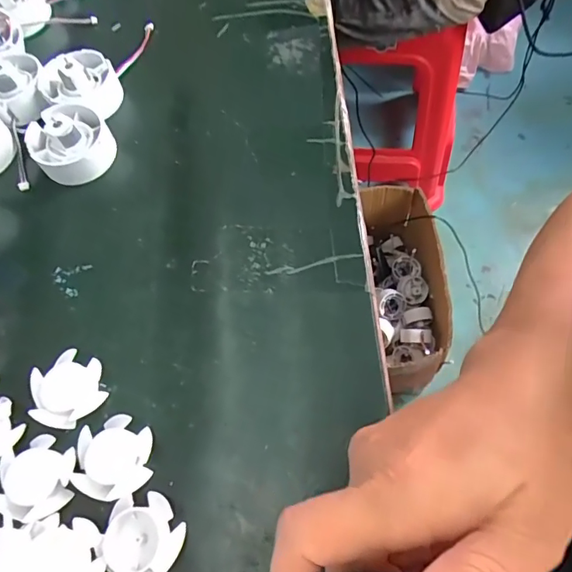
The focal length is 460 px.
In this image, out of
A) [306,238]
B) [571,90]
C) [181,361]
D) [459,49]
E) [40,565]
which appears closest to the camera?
[40,565]

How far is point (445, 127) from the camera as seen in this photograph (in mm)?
958

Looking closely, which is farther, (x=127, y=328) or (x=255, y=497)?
(x=127, y=328)

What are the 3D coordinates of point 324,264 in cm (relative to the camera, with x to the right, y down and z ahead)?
(2.4, -1.3, 28.3)

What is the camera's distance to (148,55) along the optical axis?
38.5cm

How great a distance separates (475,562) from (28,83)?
1.359 ft

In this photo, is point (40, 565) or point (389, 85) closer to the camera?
point (40, 565)

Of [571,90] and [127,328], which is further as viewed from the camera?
[571,90]

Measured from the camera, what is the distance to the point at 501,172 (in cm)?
114.8

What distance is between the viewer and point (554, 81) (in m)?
1.19

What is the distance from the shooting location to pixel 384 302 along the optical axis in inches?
34.04

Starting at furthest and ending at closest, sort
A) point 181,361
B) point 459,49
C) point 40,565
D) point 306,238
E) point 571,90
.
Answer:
1. point 571,90
2. point 459,49
3. point 306,238
4. point 181,361
5. point 40,565

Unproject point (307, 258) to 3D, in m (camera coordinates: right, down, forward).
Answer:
(0.013, -0.017, 0.288)

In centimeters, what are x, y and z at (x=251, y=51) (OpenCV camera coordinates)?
(-2.7, -18.5, 36.6)

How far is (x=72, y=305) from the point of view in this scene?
0.955 ft

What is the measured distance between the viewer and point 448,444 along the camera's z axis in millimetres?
159

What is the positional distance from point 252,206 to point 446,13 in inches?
24.00

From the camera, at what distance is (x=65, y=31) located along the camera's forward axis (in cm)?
42.2

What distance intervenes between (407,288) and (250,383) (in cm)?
67.5

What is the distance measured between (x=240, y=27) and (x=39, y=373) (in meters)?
0.30

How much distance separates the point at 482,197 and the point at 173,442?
105.5 centimetres

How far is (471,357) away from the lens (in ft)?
0.67

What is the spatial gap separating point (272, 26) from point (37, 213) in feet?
0.76
